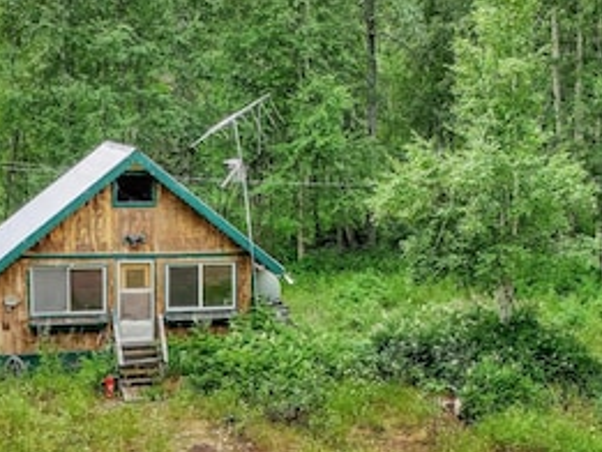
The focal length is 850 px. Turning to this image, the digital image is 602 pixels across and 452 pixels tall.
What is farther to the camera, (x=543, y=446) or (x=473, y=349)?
(x=473, y=349)

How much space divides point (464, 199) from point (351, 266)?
1026 cm

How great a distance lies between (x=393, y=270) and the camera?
2693cm

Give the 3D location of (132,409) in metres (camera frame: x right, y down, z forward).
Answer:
(-2.90, 3.17, 14.69)

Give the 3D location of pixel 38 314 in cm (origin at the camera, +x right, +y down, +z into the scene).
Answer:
(-524, 178, 1710)

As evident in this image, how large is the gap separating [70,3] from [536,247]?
1627cm

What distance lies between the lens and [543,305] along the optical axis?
2226cm

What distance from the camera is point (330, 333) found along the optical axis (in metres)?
18.3

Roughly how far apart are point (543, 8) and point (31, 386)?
18.4 metres

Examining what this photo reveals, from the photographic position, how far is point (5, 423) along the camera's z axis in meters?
13.5

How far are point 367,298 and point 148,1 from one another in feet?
39.1

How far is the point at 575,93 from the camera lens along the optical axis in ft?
90.2

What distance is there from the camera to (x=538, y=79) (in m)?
26.7

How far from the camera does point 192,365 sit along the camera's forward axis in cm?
1651

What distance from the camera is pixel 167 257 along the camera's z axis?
59.0 feet

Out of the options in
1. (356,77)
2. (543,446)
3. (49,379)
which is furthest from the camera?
(356,77)

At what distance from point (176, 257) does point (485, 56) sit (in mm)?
8522

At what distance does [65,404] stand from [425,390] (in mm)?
6387

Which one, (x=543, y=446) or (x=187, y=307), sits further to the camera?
(x=187, y=307)

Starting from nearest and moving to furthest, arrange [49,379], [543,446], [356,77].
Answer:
[543,446] → [49,379] → [356,77]

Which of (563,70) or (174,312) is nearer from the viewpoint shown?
(174,312)

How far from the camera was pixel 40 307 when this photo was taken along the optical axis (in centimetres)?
1719

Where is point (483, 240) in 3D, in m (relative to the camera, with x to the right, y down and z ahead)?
(3.72, 0.31, 17.31)
